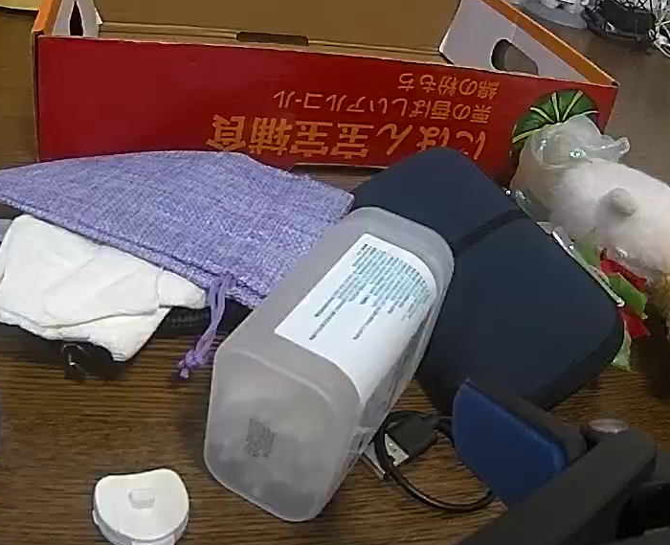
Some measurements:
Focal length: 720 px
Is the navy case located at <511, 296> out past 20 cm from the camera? Yes.
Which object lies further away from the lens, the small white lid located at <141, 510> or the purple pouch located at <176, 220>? The purple pouch.
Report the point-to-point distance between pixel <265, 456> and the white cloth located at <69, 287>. 8.7 cm.
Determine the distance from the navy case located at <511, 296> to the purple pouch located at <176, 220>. 12.7 cm.
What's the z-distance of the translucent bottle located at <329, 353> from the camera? 17.8 cm.
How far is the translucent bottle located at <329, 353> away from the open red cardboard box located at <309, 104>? 19.9 cm.
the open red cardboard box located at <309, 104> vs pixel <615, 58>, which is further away Pixel <615, 58>.
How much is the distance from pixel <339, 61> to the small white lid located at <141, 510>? 23.3 cm.
